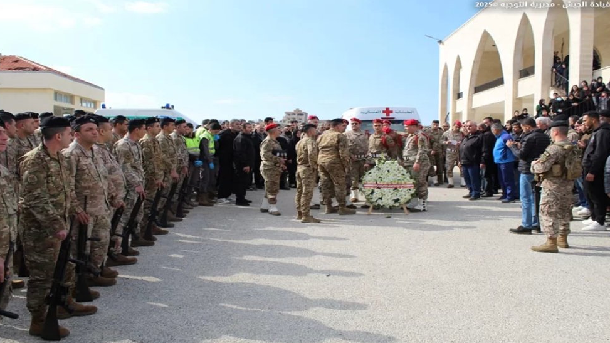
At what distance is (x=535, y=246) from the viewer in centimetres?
654

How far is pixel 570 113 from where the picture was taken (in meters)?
16.6

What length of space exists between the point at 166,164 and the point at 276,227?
2160 millimetres

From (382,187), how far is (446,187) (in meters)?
5.78

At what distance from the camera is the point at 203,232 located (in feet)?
25.7

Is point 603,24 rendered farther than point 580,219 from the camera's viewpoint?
Yes

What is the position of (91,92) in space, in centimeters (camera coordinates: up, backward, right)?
(811, -4870, -2190)

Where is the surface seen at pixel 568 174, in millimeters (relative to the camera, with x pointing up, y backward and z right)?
(-33, -6296, 3491)

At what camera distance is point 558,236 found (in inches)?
266

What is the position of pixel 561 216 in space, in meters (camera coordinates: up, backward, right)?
(-0.60, -6.40, 3.46)

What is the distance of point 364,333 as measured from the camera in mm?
3781

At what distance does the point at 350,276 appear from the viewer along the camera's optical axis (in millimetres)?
5362

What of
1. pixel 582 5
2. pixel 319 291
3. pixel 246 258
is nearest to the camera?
pixel 319 291

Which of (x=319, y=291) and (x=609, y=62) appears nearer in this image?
(x=319, y=291)

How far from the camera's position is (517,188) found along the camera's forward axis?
37.1 ft

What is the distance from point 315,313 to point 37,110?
43827mm

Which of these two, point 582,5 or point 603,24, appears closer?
point 582,5

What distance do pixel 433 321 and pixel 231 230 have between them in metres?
4.69

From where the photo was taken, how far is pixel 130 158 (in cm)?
636

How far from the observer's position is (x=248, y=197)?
41.3 feet

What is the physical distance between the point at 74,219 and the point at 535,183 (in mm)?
6361

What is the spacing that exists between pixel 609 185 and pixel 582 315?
13.4ft

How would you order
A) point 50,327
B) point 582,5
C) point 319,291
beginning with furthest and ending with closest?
1. point 582,5
2. point 319,291
3. point 50,327
